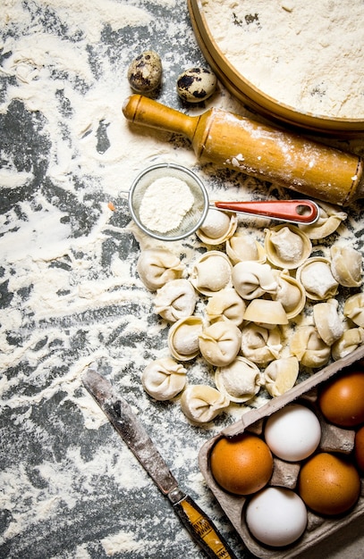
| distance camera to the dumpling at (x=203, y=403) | 61 centimetres |
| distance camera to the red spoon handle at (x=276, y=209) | 62 centimetres |
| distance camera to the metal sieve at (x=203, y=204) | 63 centimetres |
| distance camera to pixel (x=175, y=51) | 65 centimetres |
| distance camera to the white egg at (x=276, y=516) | 57 centimetres |
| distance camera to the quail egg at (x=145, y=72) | 62 centimetres |
